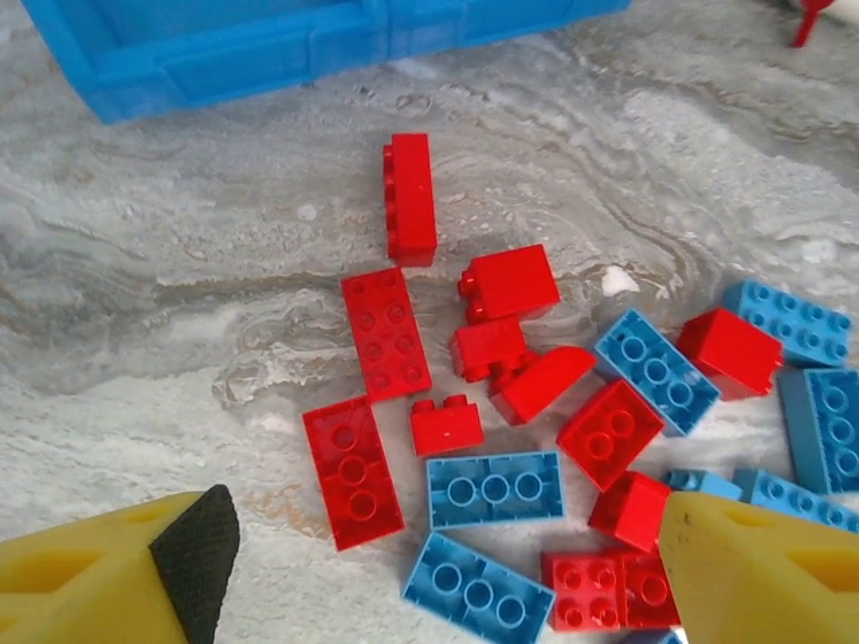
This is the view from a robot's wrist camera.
[request] Taking x to grow rightward, would the offset dx = x_centre - x_object for the bright red rectangular plastic brick at pixel column 615, row 425 be negative or positive?
[reply] Negative.
[request] To push the red lego at pixel column 356, row 483 away from the bright red rectangular plastic brick at pixel column 615, row 425, which side of the red lego at pixel column 356, row 483 does my hand go on, left or right, from the camera's view?
[reply] Right.
[request] Scanning the photo from its left edge to its right, does the centre come before or after the bright blue rectangular plastic bin at pixel column 136, row 57?
[reply] After.
